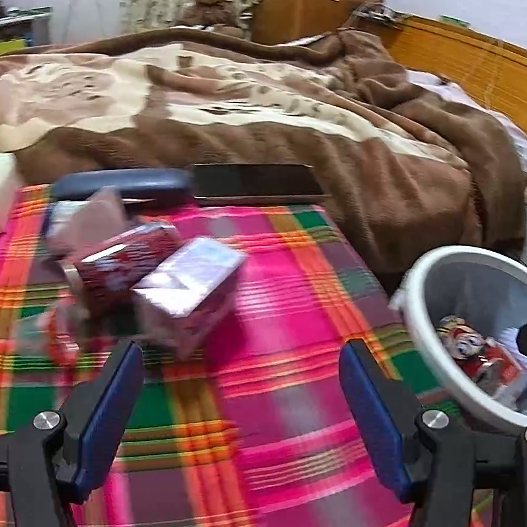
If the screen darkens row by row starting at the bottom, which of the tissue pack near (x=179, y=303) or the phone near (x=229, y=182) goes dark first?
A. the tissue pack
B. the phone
A
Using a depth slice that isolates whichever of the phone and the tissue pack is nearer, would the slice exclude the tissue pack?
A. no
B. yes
A
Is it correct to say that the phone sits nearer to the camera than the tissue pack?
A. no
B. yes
A
